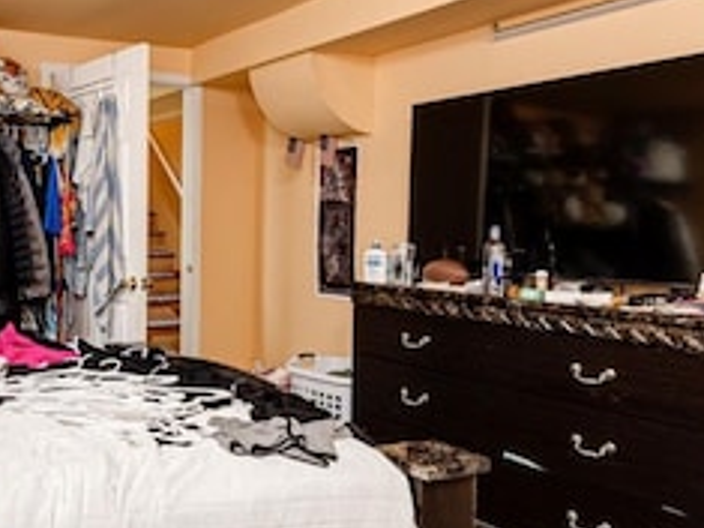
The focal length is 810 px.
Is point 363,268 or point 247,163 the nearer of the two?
point 363,268

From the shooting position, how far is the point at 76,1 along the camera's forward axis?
3640 mm

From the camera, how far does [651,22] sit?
10.9 ft

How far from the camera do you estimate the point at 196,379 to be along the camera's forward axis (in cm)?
237

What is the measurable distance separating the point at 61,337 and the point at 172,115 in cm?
184

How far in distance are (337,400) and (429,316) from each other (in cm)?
79

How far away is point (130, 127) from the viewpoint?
139 inches

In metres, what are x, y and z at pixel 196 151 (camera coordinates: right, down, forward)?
(-0.94, -0.67, 4.76)

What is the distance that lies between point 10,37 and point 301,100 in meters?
1.61

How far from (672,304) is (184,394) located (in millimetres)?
1626

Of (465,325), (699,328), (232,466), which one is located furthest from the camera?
(465,325)

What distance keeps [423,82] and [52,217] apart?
1899 mm

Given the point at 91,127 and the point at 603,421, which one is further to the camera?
the point at 91,127

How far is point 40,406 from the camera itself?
197 cm

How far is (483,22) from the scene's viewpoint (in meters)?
3.74

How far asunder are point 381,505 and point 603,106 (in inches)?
79.0

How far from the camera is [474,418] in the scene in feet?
10.9

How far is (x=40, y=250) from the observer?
369 centimetres

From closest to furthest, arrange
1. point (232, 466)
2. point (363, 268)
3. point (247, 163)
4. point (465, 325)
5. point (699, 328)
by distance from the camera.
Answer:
1. point (232, 466)
2. point (699, 328)
3. point (465, 325)
4. point (363, 268)
5. point (247, 163)

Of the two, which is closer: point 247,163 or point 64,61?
point 64,61

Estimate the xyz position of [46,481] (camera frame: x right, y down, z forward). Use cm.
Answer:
(-56, 40, 141)

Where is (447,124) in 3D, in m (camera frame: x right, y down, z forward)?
(0.36, -0.61, 3.81)

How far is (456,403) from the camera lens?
3386 mm
